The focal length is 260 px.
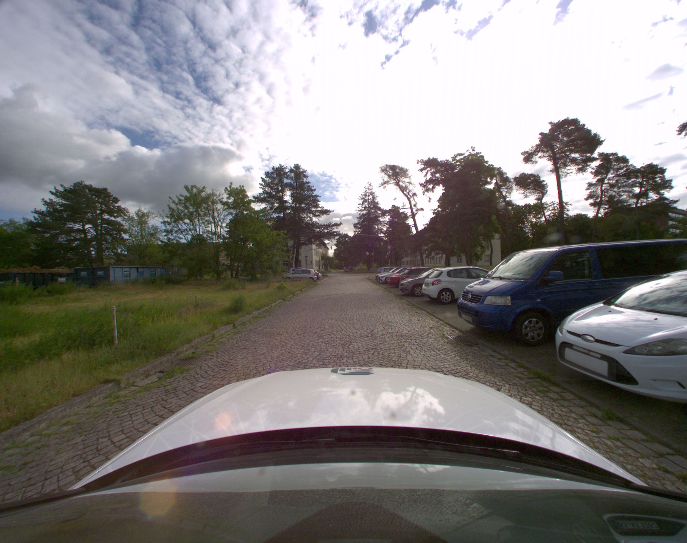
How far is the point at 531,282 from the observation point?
501 cm

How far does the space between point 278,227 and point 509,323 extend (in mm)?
41844

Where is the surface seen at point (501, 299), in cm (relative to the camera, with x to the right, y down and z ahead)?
(303, 58, 509)

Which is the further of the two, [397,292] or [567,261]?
[397,292]

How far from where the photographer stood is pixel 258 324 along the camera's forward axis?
742 centimetres

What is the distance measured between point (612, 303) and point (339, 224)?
45.8 meters

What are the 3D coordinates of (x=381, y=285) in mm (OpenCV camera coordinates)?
(2759, 1287, 21169)

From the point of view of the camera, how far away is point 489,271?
6.51 meters

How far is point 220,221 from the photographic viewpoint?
25.1 metres

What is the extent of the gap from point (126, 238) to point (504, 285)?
6332cm

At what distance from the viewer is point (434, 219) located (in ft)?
99.6

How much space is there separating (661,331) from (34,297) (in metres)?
20.5

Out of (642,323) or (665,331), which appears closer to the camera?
(665,331)

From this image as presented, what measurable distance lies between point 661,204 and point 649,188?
11.8ft

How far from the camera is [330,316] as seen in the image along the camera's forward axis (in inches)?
315

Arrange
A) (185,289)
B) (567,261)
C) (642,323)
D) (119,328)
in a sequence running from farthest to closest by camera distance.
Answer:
(185,289) → (567,261) → (119,328) → (642,323)

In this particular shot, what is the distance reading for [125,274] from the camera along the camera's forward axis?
20922 mm

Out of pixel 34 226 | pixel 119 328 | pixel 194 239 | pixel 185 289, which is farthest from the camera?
pixel 34 226

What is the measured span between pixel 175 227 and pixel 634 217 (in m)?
72.2

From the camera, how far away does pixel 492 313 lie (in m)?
5.08

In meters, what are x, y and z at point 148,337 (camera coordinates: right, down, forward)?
(-3.76, 1.25, 4.84)

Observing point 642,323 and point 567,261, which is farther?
point 567,261

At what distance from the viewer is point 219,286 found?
21.8 m
